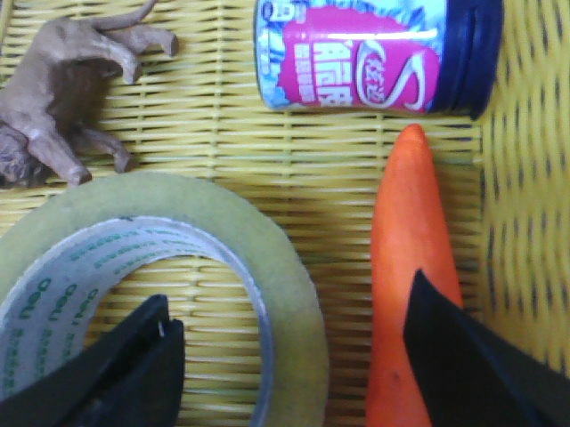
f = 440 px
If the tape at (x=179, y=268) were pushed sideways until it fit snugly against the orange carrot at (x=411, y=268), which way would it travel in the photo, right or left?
Right
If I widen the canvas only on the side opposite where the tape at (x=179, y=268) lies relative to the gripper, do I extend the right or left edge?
Right
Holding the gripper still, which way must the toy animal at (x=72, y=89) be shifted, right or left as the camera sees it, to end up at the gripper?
Right
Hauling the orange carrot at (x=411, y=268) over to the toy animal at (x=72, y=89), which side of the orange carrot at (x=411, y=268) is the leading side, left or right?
Left
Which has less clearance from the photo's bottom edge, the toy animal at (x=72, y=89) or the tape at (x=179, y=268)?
The tape
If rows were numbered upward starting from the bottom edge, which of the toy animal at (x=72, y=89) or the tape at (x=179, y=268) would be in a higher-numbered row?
The toy animal
